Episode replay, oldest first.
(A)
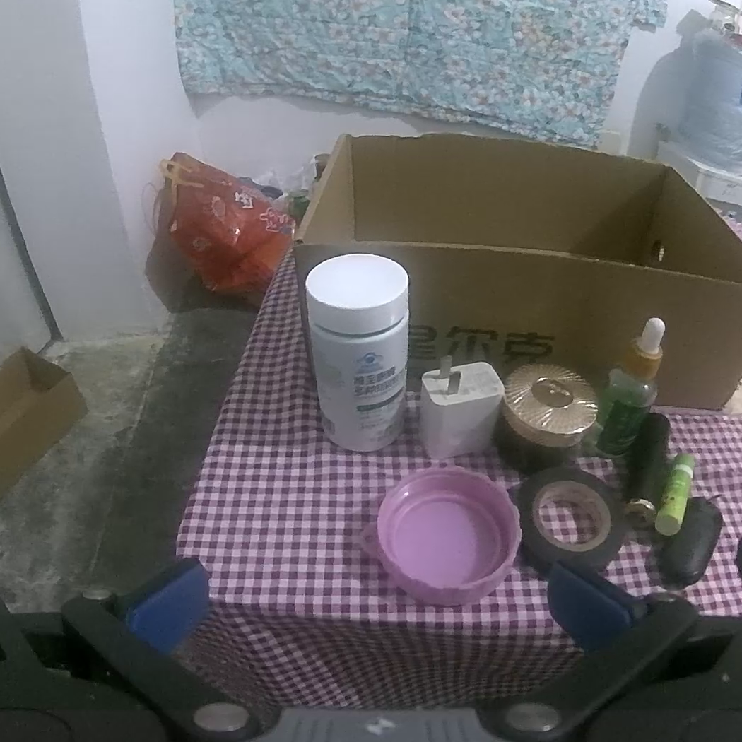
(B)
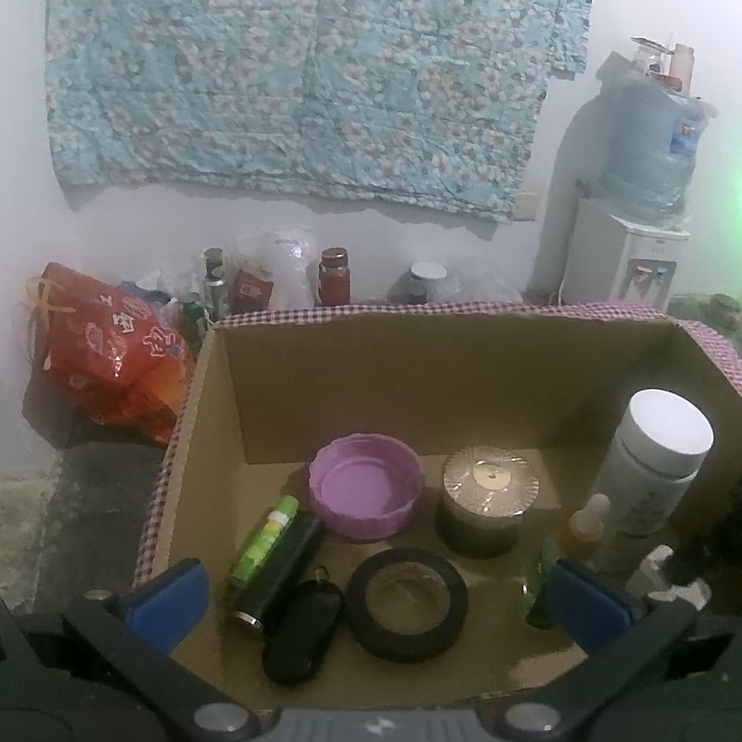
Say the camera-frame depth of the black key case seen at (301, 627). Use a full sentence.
The depth at the black key case seen at (301, 627) is 25.8 cm.
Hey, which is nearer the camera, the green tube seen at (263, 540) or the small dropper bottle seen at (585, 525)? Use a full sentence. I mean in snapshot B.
Measured from the camera, the closer of the green tube seen at (263, 540) and the small dropper bottle seen at (585, 525) is the small dropper bottle.
